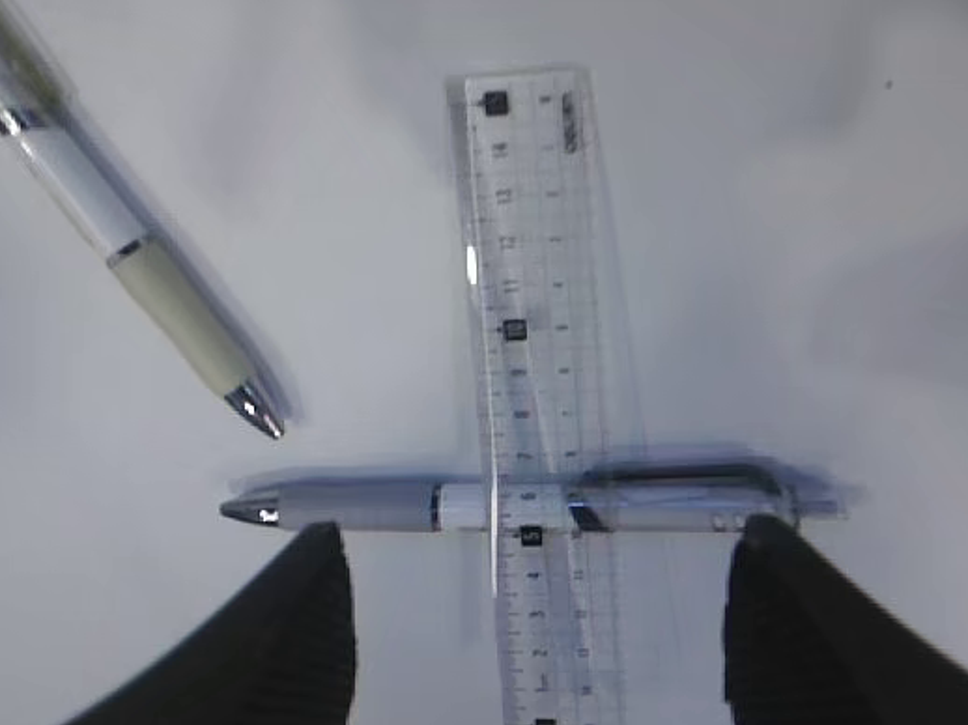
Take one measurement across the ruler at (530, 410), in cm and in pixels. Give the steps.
Physical size ≈ 2.9 cm
Opposite edges: (480, 415), (601, 404)
Size in pixels = √((601 − 480)² + (415 − 404)²) = 121 px
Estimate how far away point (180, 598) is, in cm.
24.8
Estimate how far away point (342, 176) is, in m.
0.206
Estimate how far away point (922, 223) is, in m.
0.194
